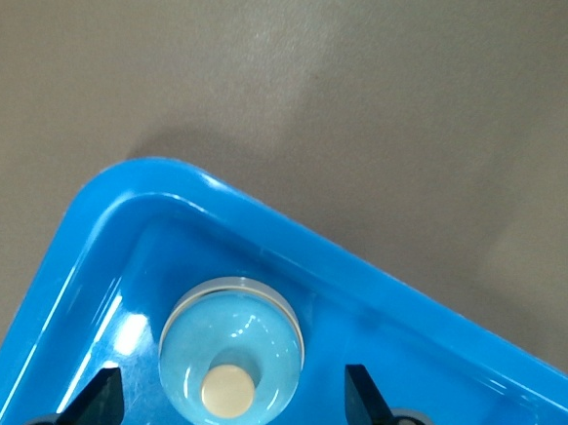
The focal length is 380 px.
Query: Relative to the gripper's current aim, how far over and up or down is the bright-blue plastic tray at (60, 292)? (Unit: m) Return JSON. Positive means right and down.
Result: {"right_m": -0.061, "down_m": -0.042}
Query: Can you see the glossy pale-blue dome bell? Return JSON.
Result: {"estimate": true}
